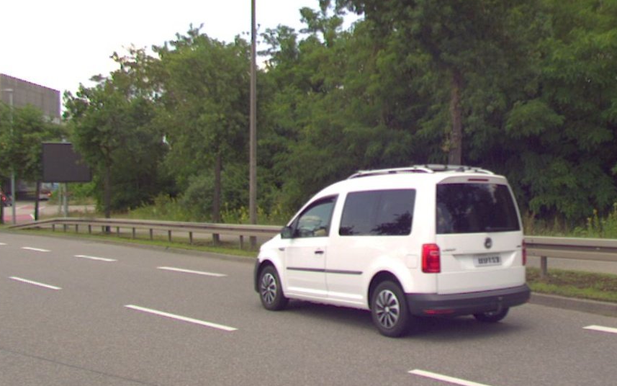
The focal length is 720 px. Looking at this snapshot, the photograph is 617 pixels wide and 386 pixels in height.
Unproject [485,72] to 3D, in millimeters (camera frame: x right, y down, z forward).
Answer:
(3266, -2155, 12942)

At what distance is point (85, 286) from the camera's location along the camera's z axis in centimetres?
1470

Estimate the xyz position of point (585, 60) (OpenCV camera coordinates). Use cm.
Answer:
(809, -374, 2014)

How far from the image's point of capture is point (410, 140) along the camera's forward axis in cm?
2284

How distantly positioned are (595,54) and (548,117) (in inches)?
86.0

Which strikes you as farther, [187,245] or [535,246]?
[187,245]

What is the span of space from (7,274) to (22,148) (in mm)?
27839

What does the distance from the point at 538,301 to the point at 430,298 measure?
1144 millimetres

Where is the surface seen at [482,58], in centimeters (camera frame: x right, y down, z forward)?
(325, -244, 1312)

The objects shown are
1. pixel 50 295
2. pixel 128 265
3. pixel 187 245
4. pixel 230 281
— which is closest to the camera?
pixel 50 295

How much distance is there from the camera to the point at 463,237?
6.95 m

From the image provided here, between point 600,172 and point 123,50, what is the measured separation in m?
49.0

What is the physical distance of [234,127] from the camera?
22.5 meters

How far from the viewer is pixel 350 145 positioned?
81.3 ft

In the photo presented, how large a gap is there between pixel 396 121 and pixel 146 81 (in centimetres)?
3708

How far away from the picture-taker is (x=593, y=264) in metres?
6.84

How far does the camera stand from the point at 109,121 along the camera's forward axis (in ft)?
107

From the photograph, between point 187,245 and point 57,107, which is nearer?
point 187,245

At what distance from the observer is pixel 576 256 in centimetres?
680

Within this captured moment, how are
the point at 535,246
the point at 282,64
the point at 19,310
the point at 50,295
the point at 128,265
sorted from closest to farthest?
the point at 535,246 → the point at 19,310 → the point at 50,295 → the point at 128,265 → the point at 282,64

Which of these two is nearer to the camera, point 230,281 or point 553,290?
point 553,290

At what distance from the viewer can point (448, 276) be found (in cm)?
702

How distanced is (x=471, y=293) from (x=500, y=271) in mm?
475
